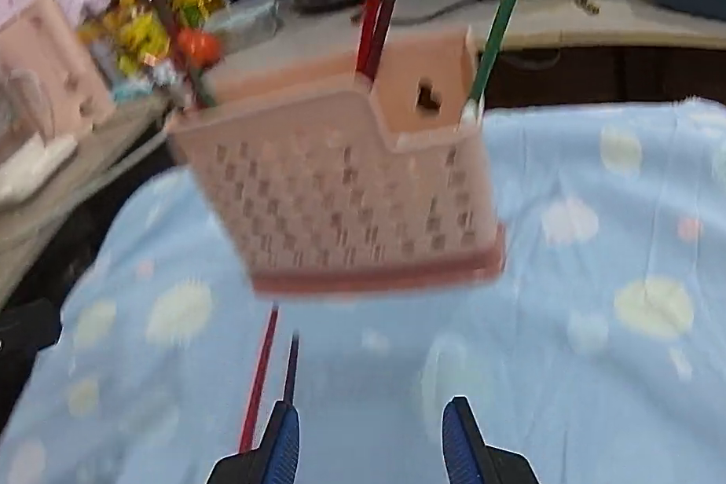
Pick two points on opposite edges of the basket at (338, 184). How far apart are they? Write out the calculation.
True size ≈ 15.5 cm
Opposite edges: (316, 58), (353, 291)
Size in pixels = √((353 - 316)² + (291 - 58)²) = 236 px
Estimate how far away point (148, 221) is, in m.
0.464
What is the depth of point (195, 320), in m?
0.359
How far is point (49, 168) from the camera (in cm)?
54.6
